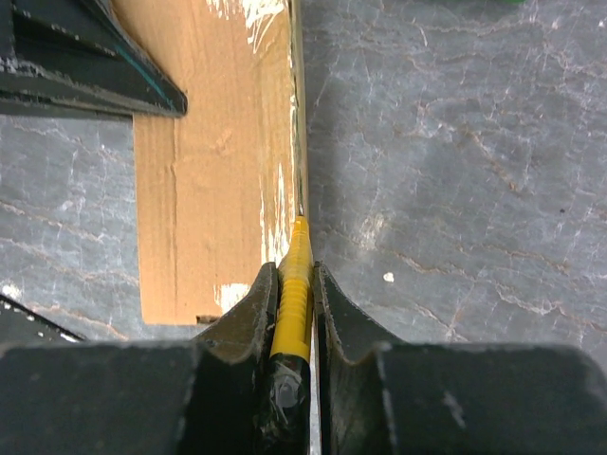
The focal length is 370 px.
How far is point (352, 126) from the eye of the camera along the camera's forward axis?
23.1 centimetres

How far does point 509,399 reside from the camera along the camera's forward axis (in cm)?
3.1

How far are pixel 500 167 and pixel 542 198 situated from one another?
3.3 cm

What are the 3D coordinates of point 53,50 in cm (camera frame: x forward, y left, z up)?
(15.4, 10.4, 7.4)

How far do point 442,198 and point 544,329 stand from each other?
113 mm

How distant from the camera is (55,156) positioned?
0.25 meters

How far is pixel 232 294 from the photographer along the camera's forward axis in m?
0.20

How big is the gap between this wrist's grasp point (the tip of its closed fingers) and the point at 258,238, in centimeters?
5.5

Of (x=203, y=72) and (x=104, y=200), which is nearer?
(x=203, y=72)

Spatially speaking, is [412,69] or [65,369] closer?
[65,369]

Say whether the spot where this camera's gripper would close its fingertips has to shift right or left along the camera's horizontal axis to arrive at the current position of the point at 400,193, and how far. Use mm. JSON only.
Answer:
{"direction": "right", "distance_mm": 65}

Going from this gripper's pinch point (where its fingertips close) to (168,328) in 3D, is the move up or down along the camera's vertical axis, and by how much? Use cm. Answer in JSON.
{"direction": "down", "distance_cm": 5.3}

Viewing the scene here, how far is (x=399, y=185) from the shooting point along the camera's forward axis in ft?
0.77

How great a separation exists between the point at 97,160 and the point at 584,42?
310 mm

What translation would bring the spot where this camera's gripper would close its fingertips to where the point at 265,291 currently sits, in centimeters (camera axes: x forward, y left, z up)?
(-3.7, 0.9, -0.1)

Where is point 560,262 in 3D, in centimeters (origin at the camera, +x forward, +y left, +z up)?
(23.6, -16.6, -2.2)

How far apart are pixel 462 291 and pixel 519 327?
46 mm

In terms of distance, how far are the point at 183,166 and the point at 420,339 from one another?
0.19 metres

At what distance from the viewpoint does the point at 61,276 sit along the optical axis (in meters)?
0.26

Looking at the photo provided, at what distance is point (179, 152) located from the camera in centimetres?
19.9

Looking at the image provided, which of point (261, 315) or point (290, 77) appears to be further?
point (290, 77)

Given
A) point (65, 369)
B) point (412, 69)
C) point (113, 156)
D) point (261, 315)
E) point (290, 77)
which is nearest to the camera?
point (65, 369)

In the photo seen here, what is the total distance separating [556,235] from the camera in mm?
234

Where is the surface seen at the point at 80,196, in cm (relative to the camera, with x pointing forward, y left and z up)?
(25.1, 15.1, 2.1)

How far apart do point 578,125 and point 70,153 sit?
324mm

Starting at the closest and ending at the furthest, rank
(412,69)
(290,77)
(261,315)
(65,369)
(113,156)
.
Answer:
(65,369) → (261,315) → (290,77) → (412,69) → (113,156)

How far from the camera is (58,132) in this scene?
24.4 cm
